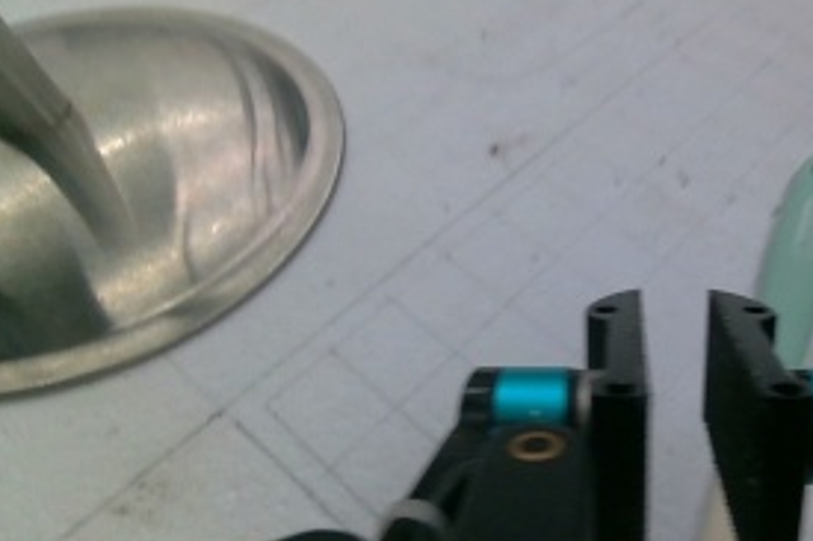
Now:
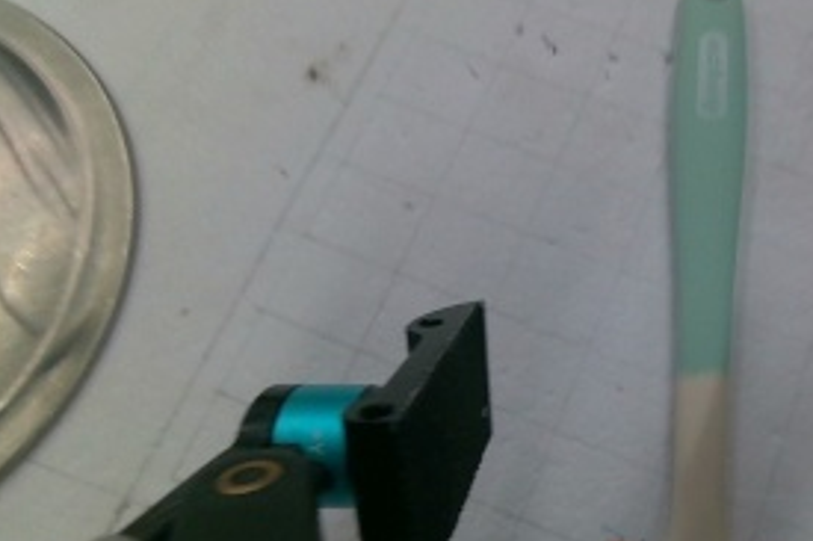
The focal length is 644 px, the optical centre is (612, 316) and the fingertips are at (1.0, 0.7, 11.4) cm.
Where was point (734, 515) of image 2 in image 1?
out of view
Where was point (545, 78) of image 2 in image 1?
[673, 199]
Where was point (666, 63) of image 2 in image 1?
[773, 214]
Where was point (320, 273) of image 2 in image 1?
[447, 286]
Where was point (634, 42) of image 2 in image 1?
[750, 193]
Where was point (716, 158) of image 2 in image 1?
[800, 290]
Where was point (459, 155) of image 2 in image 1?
[588, 233]
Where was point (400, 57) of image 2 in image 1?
[564, 155]
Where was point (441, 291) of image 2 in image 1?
[540, 327]
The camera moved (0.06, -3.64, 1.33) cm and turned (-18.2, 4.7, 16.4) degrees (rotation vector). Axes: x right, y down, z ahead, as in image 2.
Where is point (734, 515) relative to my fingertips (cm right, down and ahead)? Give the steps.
In image 1: out of view, so can't triangulate
Estimated depth ≈ 13.8 cm
Right of the camera = (x - centre x) · depth / focal length = (734 - 612) · 13.8 / 644 = 2.6 cm
Down from the camera = (y - centre y) · depth / focal length = (515 - 316) · 13.8 / 644 = 4.3 cm
Offset = (right, down, depth) - fingertips = (2.6, 4.3, 13.8) - (1.0, 0.7, 11.4) = (1.6, 3.6, 2.4) cm
Between the fingers? no
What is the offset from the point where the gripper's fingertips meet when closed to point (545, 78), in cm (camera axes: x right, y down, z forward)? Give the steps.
In image 1: (673, 199)
Lens distortion: small
Corrected for the turn = (673, 199) rotated by (18.2, -4.7, -16.4) degrees = (553, -37)
Parallax in y = -37 - 78 = -115 px
Pixels from centre = -37 - 316 = -353 px
Depth = (focal length · move down - pixels from centre · move ahead) / parallax = (644 · (-3.64) - (-353) · 1.33) / (-115) = (-2344.16 - (-469.49)) / (-115) = -1874.67 / (-115) = 16.3 cm
Right of the camera = (x - centre x) · depth / focal length = (545 - 612) · 16.3 / 644 = -1.7 cm
Down from the camera = (y - centre y) · depth / focal length = (78 - 316) · 16.3 / 644 = -6.0 cm
Offset = (right, down, depth) - fingertips = (-1.7, -6.0, 16.3) - (1.0, 0.7, 11.4) = (-2.7, -6.7, 4.9) cm
Between the fingers? no
